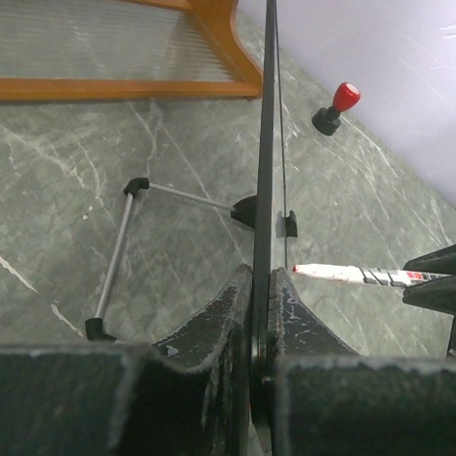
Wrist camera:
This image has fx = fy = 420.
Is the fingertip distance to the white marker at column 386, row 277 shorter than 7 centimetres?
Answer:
No.
